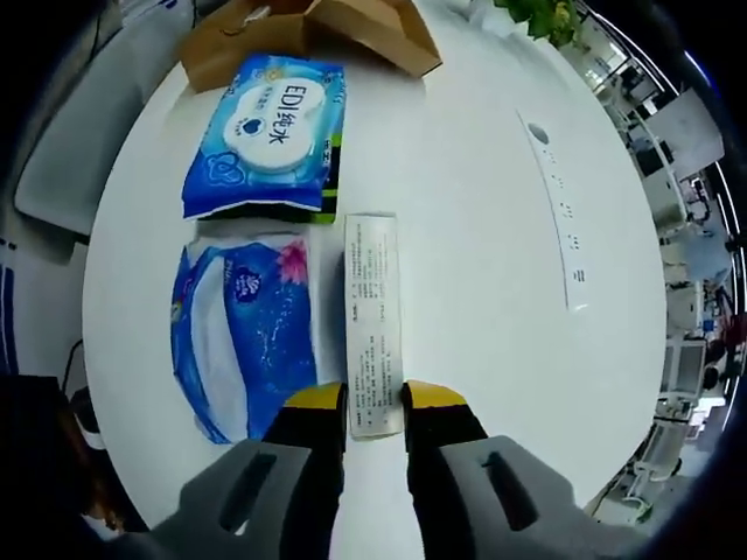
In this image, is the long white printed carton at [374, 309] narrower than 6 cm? Yes.
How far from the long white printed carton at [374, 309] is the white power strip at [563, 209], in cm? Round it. 28 cm.
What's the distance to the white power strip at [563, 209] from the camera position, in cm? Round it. 23 cm.
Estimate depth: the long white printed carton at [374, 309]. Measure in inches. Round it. 5 in.
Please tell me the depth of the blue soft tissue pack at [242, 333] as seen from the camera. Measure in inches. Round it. 4 in.
